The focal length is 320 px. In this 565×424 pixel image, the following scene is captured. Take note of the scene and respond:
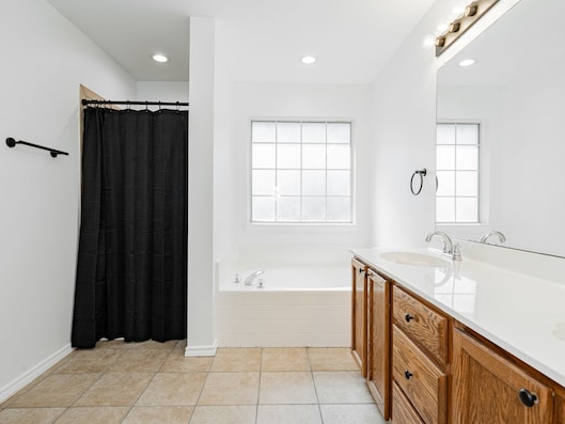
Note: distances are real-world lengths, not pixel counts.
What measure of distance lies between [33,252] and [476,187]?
8.96 feet

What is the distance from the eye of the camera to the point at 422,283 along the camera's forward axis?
1249 mm

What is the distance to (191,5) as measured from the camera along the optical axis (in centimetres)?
220

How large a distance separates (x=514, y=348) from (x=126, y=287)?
2582mm

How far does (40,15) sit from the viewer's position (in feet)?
6.91

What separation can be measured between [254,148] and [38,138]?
6.70 ft

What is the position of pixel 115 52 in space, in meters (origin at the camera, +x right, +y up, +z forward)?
(-1.54, 1.47, 2.91)

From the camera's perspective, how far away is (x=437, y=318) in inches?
42.0

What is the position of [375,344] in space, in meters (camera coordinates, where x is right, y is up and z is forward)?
(0.51, -0.72, 1.72)

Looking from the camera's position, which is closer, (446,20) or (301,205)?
(446,20)

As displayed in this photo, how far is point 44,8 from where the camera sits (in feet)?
7.04

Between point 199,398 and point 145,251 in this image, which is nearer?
point 199,398

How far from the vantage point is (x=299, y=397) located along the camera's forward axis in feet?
6.24

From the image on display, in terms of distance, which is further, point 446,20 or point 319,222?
point 319,222

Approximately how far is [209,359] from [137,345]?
0.66 metres

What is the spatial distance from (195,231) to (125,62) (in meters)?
2.00

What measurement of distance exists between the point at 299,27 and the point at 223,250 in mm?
1990

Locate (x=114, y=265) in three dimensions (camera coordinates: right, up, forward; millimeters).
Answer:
(-1352, -431, 2565)

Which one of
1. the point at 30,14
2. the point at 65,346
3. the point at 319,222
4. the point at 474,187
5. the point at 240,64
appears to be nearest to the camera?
the point at 474,187

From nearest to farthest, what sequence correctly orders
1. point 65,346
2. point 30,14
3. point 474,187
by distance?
point 474,187 < point 30,14 < point 65,346

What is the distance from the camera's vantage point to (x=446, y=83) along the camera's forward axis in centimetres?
192

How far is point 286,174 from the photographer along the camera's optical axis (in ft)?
12.1

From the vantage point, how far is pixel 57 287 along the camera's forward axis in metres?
2.30
